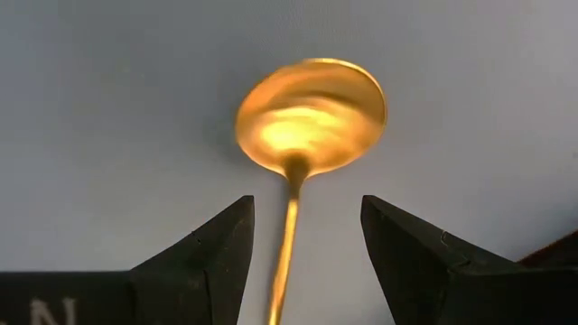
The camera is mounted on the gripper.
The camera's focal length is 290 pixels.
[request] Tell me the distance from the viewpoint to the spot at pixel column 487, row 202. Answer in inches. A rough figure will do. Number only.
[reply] 6
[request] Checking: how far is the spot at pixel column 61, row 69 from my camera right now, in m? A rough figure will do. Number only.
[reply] 0.09
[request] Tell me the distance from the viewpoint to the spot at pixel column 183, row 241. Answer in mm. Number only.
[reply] 69
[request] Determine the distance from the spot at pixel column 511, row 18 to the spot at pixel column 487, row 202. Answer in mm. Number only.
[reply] 82
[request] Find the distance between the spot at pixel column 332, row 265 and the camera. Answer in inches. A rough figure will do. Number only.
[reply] 6
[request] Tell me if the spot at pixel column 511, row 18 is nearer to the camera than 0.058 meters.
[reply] no
